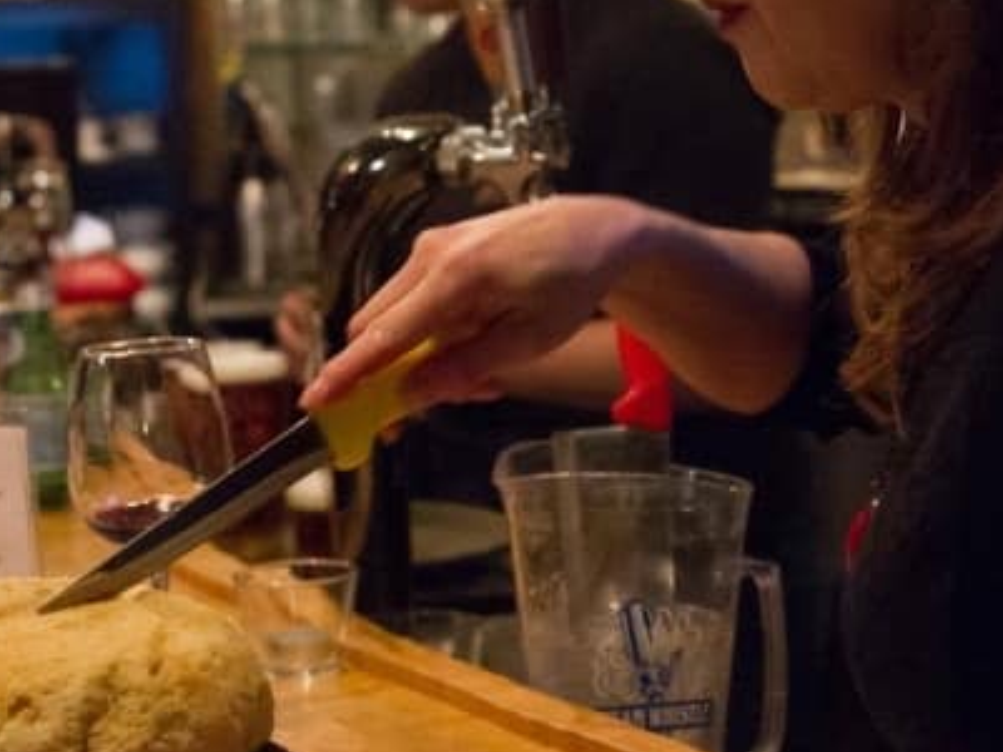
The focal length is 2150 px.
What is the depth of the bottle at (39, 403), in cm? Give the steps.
Opposite edges: (45, 310), (42, 507)
Physical size ≈ 20.0 cm
Size in the image = √((45 - 42)² + (507 - 310)²) = 197 px
Distance from the camera = focal length × physical size / size in the image = 2150 × 20.0 / 197 = 218.3 cm
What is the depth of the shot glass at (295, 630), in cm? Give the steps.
Opposite edges: (302, 558), (302, 687)
Physical size ≈ 9.4 cm
Size in the image = 687 - 558 = 129 px
Distance from the camera = focal length × physical size / size in the image = 2150 × 9.4 / 129 = 156.7 cm
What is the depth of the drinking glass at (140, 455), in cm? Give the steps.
Opposite edges: (115, 340), (115, 548)
Physical size ≈ 14.2 cm
Size in the image = 548 - 340 = 208 px
Distance from the camera = focal length × physical size / size in the image = 2150 × 14.2 / 208 = 146.8 cm
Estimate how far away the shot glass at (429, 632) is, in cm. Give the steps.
Opposite edges: (374, 619), (478, 643)
Physical size ≈ 8.6 cm
Size in the image = √((478 - 374)² + (643 - 619)²) = 107 px
Distance from the camera = focal length × physical size / size in the image = 2150 × 8.6 / 107 = 172.8 cm
